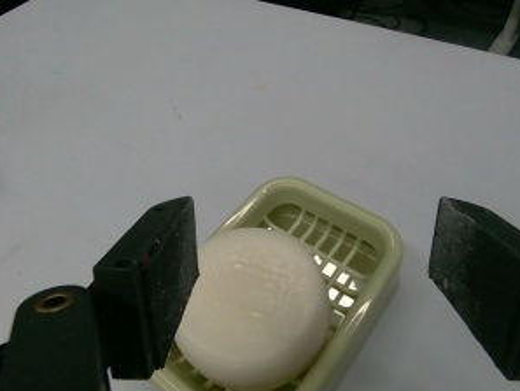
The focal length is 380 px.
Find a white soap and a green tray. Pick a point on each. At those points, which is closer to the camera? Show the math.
White soap: at (254, 307), depth ≈ 14.6 cm
Green tray: at (368, 237), depth ≈ 19.0 cm
Depths: 14.6 < 19.0
Closer: white soap
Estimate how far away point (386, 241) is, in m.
0.18
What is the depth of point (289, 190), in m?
0.21
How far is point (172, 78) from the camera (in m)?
0.34
